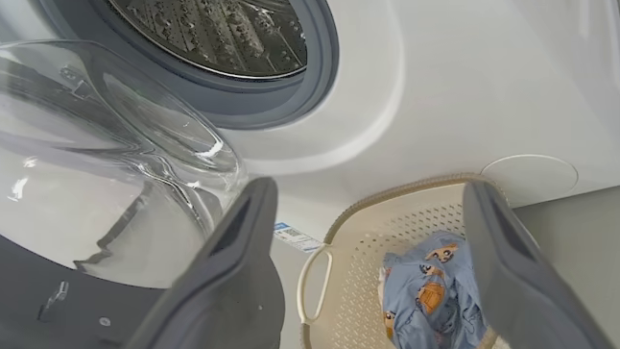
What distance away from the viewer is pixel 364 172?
627 millimetres

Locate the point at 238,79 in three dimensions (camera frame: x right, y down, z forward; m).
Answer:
(-0.101, -0.136, 0.676)

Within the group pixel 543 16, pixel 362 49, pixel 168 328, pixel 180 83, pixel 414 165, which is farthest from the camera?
pixel 180 83

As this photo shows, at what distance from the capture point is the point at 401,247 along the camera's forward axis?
0.727m

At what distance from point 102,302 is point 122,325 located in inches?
0.79

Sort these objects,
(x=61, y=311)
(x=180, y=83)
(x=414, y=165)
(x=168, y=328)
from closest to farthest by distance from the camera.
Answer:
(x=168, y=328), (x=61, y=311), (x=414, y=165), (x=180, y=83)

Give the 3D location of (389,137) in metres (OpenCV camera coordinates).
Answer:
(0.092, -0.043, 0.545)

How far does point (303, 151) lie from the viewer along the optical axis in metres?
0.650

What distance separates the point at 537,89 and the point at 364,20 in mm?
176

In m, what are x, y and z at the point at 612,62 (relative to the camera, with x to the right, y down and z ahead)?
(0.372, -0.138, 0.540)

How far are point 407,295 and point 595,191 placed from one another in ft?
0.895

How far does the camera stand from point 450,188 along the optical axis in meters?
0.582

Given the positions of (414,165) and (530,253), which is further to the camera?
(414,165)

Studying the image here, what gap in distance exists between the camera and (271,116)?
23.85 inches

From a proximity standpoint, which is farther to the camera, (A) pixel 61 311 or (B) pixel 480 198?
(A) pixel 61 311

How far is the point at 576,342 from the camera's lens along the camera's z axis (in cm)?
6.5

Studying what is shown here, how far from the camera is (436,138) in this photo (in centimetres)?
52.6

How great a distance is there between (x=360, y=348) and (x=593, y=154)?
1.308ft

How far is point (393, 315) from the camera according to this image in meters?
0.595

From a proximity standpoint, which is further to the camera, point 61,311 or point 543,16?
point 543,16

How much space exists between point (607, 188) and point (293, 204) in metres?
0.445

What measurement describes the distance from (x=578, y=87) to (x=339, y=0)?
23.7 cm

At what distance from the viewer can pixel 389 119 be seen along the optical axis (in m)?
0.520
